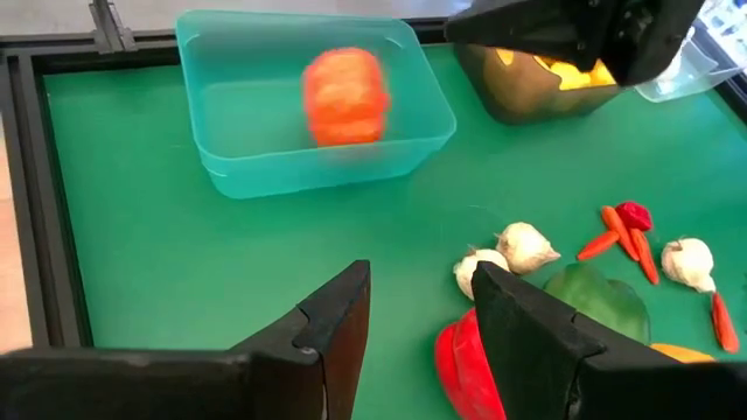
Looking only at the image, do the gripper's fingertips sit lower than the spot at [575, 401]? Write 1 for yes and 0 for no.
0.

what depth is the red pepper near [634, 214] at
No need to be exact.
Estimated at 38 cm.

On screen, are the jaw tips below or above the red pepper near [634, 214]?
In the image, the jaw tips are below the red pepper near [634, 214].

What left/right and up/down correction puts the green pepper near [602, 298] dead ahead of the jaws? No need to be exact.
I'd say 15 cm to the right and 9 cm down.

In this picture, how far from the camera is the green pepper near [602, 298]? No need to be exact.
It's about 26 cm away.

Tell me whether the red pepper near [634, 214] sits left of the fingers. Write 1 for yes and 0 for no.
0

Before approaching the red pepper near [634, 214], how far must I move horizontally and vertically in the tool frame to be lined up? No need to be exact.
To line the gripper up with the red pepper near [634, 214] in its own frame, it should move 25 cm to the right and 7 cm down.

